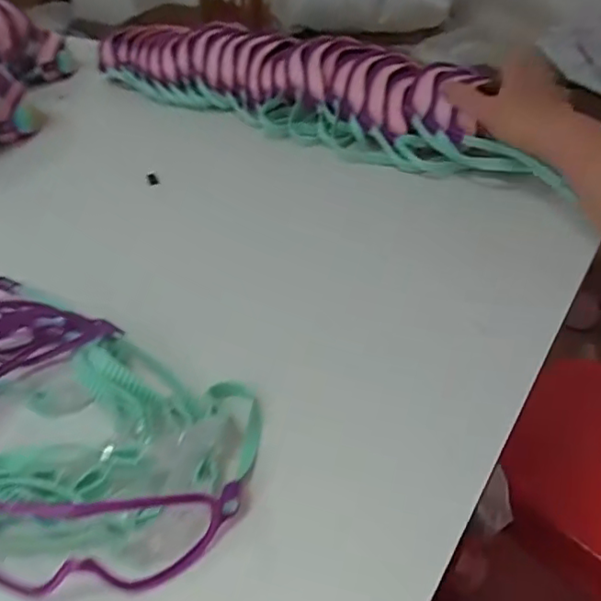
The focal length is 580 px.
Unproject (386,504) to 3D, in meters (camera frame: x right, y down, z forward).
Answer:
(0.135, 0.319, 0.912)

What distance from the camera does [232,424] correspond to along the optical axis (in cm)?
38.5

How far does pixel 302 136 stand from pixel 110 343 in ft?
1.31

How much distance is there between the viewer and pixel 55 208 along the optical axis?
2.201 ft

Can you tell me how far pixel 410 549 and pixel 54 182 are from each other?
2.380ft

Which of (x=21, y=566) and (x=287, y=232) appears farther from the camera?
(x=287, y=232)

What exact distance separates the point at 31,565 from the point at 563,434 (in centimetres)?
59.6

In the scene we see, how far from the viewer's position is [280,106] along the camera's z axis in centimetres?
74.9

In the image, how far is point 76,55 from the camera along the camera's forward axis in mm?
995

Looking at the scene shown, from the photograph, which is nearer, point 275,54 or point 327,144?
point 327,144

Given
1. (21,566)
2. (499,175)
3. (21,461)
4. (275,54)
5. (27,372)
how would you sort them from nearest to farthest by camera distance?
(21,566)
(21,461)
(27,372)
(499,175)
(275,54)

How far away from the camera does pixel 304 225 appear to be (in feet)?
2.45

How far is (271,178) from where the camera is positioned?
2.345 ft

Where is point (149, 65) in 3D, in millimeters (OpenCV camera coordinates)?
(-225, -350, 867)

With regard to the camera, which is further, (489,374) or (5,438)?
(489,374)

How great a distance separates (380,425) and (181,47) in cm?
63.0

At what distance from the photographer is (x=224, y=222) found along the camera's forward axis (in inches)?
28.97

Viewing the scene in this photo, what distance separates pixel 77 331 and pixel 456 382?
1.968 ft

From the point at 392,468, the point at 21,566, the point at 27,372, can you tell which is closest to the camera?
the point at 21,566

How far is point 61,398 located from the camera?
406mm

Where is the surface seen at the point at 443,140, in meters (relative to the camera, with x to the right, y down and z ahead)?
(0.152, -0.171, 0.620)

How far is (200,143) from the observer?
0.70 m

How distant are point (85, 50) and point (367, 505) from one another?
891mm
